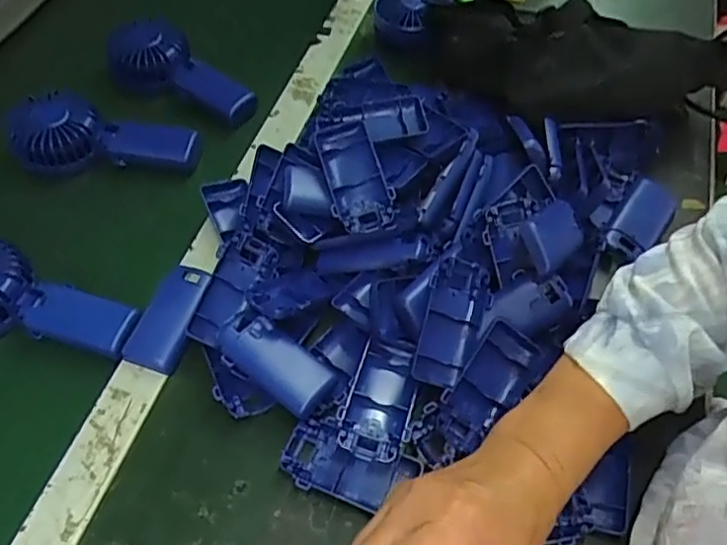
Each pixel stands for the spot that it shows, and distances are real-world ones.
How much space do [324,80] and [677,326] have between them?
0.41m

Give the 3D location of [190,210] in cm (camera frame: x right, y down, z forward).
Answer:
(-16.9, -6.0, 62.1)

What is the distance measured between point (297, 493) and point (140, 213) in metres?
0.34

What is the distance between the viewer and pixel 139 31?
638 millimetres

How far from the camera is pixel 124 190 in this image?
62.4cm

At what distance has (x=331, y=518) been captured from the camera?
42.9cm

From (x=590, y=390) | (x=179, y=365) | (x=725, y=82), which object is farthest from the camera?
(x=725, y=82)

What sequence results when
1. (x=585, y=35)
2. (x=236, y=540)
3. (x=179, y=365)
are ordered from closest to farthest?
(x=236, y=540), (x=179, y=365), (x=585, y=35)

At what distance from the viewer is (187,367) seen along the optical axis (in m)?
0.48

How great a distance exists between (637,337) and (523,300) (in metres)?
0.11

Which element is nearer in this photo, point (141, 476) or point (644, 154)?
point (141, 476)

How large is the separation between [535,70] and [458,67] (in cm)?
7.2

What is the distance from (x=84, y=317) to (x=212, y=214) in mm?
132

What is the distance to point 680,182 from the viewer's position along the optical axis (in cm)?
59.7

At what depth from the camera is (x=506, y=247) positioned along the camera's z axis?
49.1 centimetres

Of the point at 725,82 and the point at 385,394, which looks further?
the point at 725,82

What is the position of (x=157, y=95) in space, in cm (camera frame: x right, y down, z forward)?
(-21.2, -18.2, 65.6)

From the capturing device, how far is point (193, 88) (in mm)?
632

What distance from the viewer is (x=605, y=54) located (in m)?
0.54

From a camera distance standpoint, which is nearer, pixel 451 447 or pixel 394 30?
pixel 451 447

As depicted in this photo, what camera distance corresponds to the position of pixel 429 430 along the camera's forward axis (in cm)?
44.6

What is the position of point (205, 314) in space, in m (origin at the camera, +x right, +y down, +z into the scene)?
(-0.119, 0.032, 0.481)

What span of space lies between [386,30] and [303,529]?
470mm
